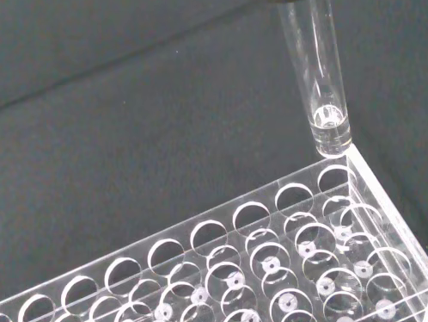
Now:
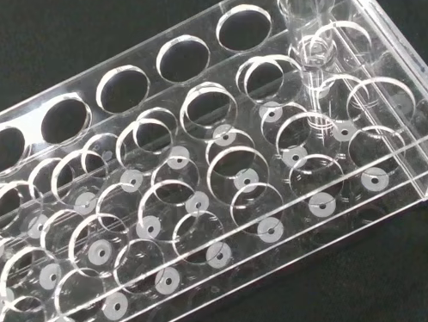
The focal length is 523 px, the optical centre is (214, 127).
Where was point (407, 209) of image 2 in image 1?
out of view
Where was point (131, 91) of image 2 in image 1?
hidden
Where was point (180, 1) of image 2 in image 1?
[238, 150]
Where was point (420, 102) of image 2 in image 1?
[415, 268]
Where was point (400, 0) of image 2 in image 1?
[407, 166]
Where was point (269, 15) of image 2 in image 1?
[311, 190]
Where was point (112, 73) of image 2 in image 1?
[200, 225]
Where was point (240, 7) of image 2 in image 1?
[291, 184]
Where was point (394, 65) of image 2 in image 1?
[398, 238]
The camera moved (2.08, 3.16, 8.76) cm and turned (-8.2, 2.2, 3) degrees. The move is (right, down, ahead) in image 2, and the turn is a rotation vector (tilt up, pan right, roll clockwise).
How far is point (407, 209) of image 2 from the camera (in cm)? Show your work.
In image 1: out of view, so can't triangulate
Depth ≈ 21.6 cm
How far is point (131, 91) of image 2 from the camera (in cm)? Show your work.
In image 1: hidden, so can't triangulate
Depth ≈ 26.5 cm
